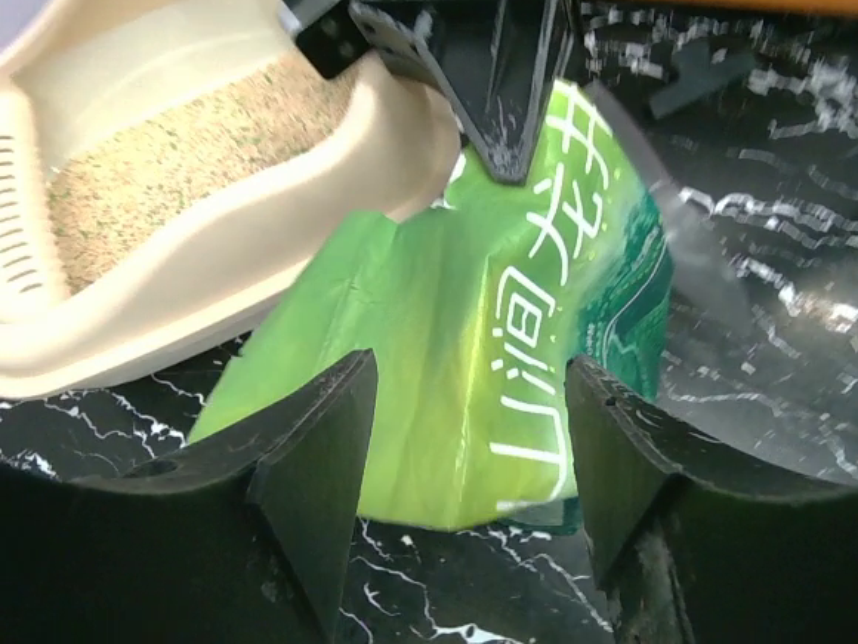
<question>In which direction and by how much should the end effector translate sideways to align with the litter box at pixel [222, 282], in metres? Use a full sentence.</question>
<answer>The TCP must translate sideways to align with the litter box at pixel [222, 282], by 0.151 m left.</answer>
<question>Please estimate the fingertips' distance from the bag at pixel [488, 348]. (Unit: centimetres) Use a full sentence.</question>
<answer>Distance from the claw tips to the bag at pixel [488, 348] is estimated at 5.8 cm.</answer>
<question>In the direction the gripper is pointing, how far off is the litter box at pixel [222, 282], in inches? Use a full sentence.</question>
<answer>The approach-axis offset between the TCP and the litter box at pixel [222, 282] is 5.8 in.</answer>
